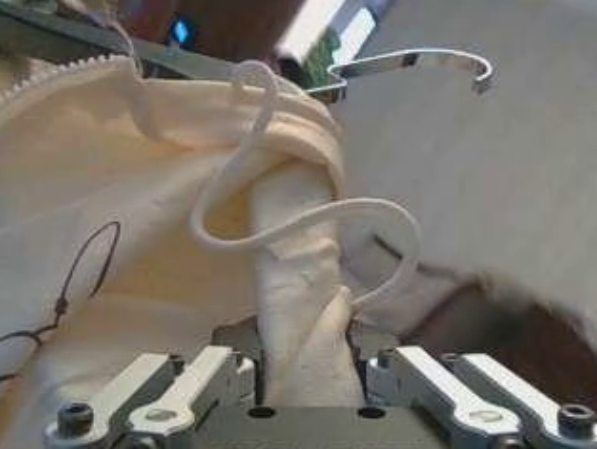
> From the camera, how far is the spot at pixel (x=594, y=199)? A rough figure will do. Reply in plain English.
The camera is 12 ft from the spot at pixel (x=594, y=199).
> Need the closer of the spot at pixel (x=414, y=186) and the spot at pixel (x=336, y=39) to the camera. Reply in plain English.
The spot at pixel (x=414, y=186), by the look of it.
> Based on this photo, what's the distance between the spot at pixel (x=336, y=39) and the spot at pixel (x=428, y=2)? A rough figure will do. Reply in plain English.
Looks like 2 ft.
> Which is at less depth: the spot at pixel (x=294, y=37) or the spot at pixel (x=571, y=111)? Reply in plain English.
The spot at pixel (x=571, y=111).
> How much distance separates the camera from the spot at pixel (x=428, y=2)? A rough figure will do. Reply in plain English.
15 ft, roughly.
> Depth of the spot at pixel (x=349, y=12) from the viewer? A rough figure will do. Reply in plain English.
Close to 17 ft.
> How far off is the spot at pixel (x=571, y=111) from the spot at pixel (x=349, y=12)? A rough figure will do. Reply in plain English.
6 ft or so.
